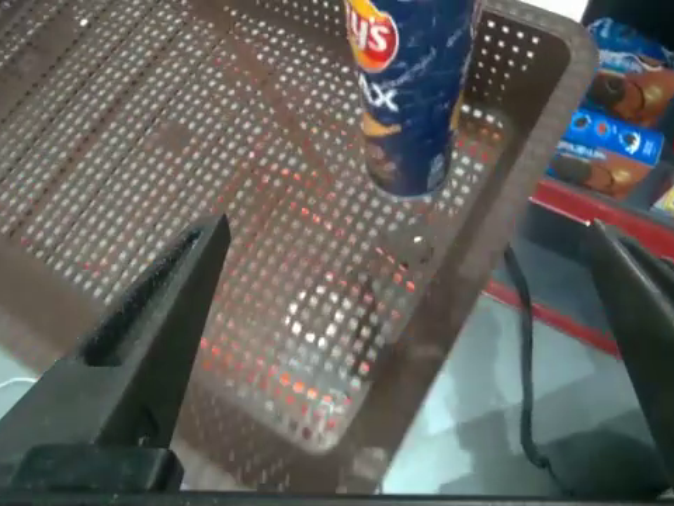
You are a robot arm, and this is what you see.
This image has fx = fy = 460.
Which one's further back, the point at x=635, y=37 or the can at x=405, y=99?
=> point at x=635, y=37
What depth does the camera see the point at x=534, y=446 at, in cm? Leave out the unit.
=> 100.4
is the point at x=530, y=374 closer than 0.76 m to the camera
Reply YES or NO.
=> NO
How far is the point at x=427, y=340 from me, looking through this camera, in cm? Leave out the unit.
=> 26.2
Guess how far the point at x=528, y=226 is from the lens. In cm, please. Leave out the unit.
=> 103.6
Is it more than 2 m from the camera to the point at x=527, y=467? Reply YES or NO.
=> NO
